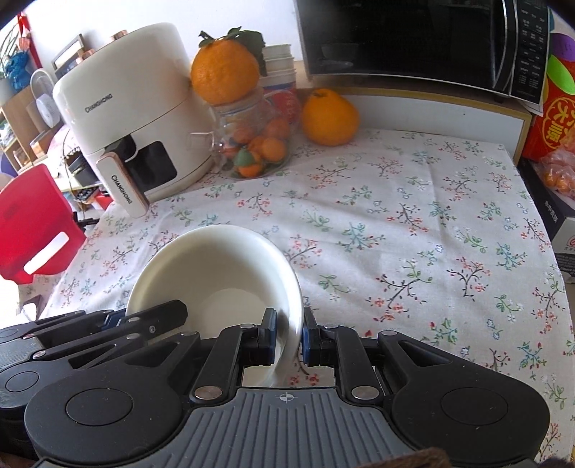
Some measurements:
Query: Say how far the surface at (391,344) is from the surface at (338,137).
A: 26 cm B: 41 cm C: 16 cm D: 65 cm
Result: B
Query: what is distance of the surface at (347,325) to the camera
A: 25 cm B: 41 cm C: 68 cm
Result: A
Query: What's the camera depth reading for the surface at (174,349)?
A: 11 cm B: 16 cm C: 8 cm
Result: C
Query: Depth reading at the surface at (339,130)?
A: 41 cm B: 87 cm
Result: A
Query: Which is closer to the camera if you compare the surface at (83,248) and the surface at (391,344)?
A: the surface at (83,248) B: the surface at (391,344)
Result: B
